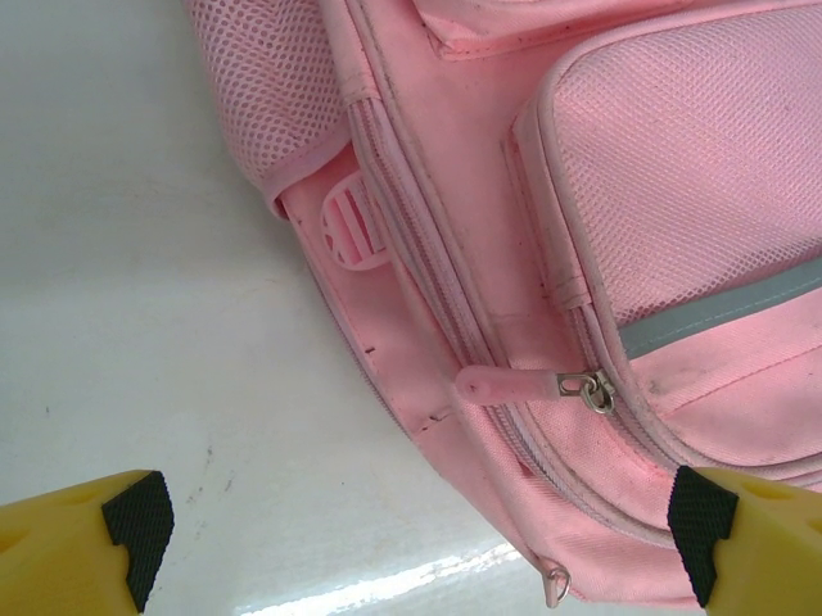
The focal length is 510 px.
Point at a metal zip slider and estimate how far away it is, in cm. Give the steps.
Position in the image: (595, 388)
Edges: (560, 392), (614, 392)
Span in the image = 614 − 560 = 54 px
Actual span ≈ 1.5 cm
Depth = focal length × actual span ÷ span in the image = 510 × 1.5 ÷ 54 = 14.2 cm
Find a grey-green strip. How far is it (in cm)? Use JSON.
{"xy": [649, 334], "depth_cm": 14.7}
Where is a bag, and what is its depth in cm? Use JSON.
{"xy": [552, 202], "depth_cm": 14.4}
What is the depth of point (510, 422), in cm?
15.6
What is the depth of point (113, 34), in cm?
22.6
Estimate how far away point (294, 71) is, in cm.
18.6
